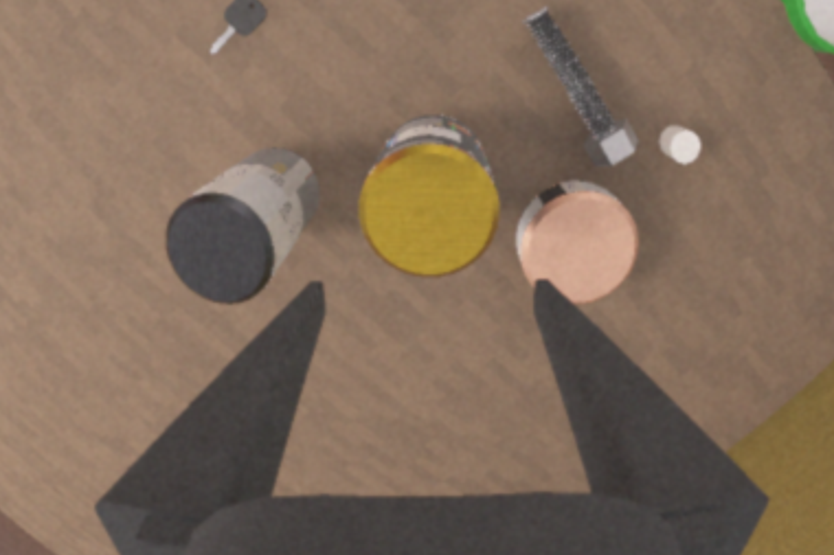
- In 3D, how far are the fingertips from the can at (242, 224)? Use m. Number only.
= 0.147
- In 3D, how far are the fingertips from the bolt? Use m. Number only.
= 0.233
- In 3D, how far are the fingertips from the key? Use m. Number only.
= 0.280
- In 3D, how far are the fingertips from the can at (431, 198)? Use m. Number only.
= 0.119
